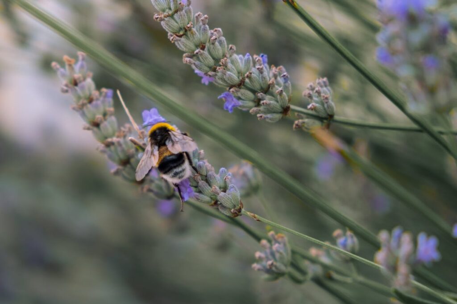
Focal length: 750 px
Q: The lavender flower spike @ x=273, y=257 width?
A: 1.0 cm.
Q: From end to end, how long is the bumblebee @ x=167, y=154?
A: 1.9 cm.
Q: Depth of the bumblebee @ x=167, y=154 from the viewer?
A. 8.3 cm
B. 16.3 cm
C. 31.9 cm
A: B.
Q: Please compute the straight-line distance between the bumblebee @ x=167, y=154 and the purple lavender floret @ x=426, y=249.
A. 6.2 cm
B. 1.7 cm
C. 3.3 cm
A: A.
